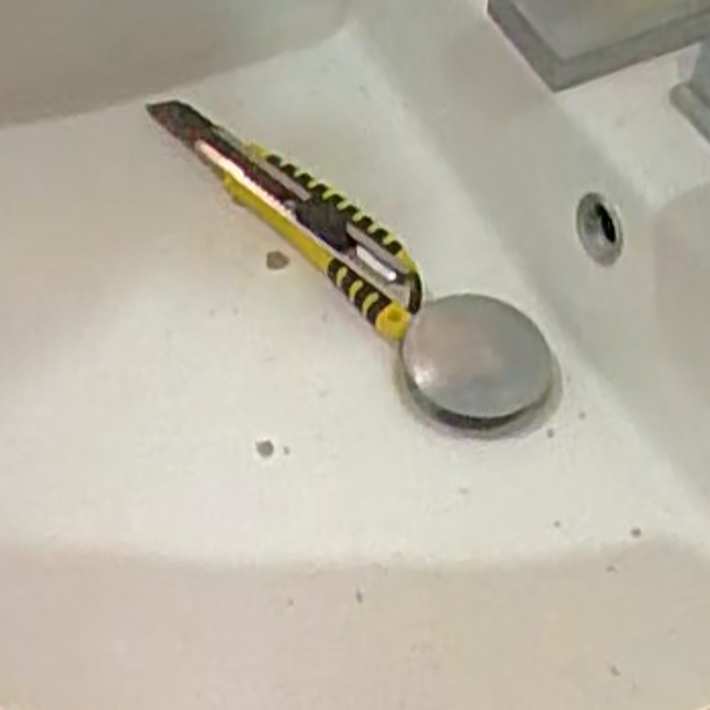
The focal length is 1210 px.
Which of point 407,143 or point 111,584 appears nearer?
point 111,584

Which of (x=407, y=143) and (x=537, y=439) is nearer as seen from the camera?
(x=537, y=439)

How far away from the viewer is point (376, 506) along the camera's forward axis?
500 millimetres

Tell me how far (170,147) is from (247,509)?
207 mm

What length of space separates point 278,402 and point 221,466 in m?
0.043

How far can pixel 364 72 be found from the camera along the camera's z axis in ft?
2.051

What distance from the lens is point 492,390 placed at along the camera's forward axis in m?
0.535

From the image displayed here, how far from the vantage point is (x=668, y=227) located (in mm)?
468

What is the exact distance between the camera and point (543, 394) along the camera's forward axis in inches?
20.97

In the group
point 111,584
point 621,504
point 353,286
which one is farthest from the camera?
point 353,286

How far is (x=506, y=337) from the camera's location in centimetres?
54.6

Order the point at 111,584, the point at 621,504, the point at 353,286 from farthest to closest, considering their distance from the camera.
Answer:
the point at 353,286, the point at 621,504, the point at 111,584

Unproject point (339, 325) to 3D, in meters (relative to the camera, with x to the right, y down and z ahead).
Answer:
(-0.007, -0.014, 0.556)

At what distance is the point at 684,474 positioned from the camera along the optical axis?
48.7cm

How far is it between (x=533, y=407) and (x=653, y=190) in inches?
4.25

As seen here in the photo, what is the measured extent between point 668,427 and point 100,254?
0.886 ft

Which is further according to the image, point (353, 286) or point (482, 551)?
point (353, 286)

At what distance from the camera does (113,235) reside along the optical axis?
574 mm

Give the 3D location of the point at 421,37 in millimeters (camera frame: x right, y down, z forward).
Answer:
(33, -158, 597)

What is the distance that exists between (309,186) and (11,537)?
0.763 ft

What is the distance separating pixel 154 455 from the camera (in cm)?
49.8

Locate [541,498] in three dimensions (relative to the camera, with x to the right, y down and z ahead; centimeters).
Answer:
(7.9, 6.0, 51.1)
